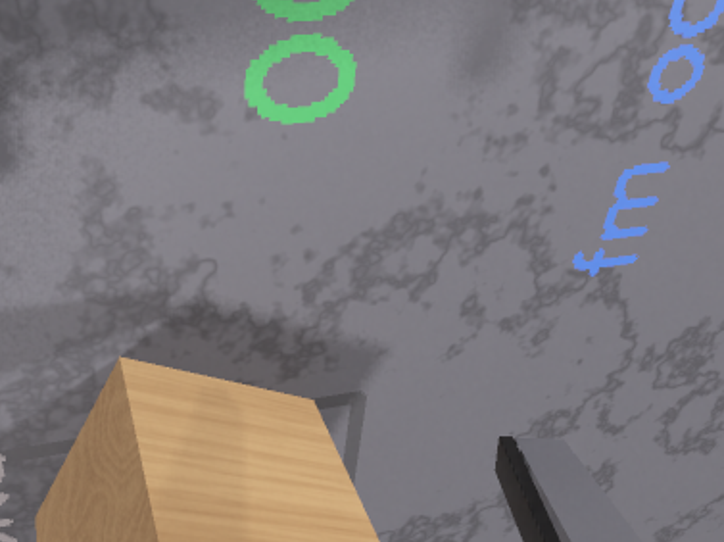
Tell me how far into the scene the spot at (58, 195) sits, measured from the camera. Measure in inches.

It's about 5.3 in away.

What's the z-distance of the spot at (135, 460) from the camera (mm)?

The depth is 138 mm.

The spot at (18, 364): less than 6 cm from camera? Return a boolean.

False

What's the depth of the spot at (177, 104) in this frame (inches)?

5.2 in from the camera.

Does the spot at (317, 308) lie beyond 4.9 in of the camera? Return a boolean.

True

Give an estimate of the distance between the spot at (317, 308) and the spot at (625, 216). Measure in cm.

Best guess: 6.9 cm.

